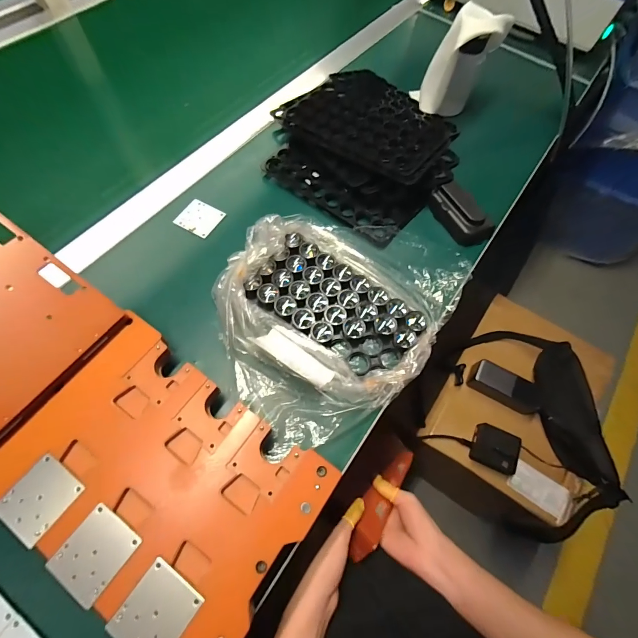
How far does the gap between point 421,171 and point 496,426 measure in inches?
21.15

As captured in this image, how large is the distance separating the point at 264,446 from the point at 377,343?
150mm

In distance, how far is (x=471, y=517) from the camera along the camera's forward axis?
0.94 meters

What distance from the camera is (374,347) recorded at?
0.35 metres

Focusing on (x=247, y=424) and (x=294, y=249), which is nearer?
(x=247, y=424)

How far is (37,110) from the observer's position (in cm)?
67.2

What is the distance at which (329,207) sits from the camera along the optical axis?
0.42 meters

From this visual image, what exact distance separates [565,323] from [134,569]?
5.307 feet

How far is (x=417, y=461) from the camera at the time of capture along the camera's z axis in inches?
39.72

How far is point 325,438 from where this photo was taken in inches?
12.02

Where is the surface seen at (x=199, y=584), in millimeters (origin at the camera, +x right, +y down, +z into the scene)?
(-84, 187, 240)

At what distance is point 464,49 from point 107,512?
63.1 centimetres

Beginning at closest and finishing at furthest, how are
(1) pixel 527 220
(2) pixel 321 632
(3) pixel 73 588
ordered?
(3) pixel 73 588
(2) pixel 321 632
(1) pixel 527 220

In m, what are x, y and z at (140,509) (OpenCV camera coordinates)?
(-0.136, 0.144, 0.258)

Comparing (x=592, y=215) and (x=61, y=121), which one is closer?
(x=61, y=121)

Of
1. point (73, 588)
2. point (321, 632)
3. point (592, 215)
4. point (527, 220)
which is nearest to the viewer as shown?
point (73, 588)

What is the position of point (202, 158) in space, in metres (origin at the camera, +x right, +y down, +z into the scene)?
(-0.161, -0.222, 0.461)

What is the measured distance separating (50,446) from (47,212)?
68.8cm

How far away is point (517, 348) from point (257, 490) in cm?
68.1

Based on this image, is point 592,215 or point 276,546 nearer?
point 276,546

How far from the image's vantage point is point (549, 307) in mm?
1375

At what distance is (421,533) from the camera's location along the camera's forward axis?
16.84 inches

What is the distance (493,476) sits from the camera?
0.65 m
